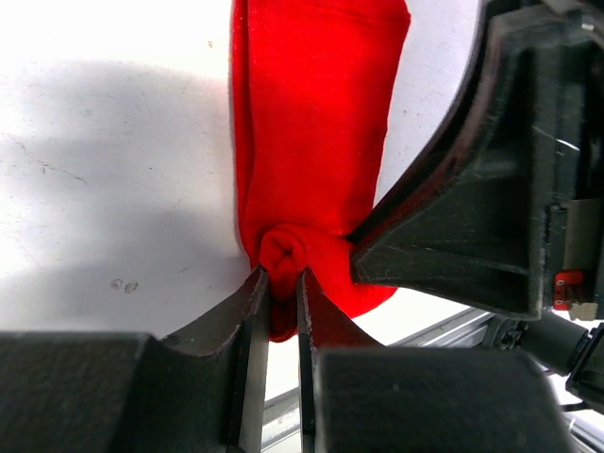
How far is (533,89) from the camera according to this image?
0.088m

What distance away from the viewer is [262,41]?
0.126 m

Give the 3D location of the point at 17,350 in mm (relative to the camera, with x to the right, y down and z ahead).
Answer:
(-26, 11, 33)

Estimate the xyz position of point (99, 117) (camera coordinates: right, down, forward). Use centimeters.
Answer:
(-5.7, -3.2, 10.4)

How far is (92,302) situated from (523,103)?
141mm

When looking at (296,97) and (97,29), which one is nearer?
(97,29)

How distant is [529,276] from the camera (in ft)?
0.406

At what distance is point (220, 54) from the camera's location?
0.119m

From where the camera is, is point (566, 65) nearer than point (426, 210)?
Yes

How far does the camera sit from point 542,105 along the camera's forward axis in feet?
0.292

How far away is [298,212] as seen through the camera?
0.515 ft

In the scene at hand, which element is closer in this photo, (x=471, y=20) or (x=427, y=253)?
(x=427, y=253)

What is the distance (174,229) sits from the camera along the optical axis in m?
0.130

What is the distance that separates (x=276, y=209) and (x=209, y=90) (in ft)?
0.170

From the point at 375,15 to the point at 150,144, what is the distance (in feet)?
0.342

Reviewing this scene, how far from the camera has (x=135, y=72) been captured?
0.347 ft

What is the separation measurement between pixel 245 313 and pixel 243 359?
1.7 centimetres
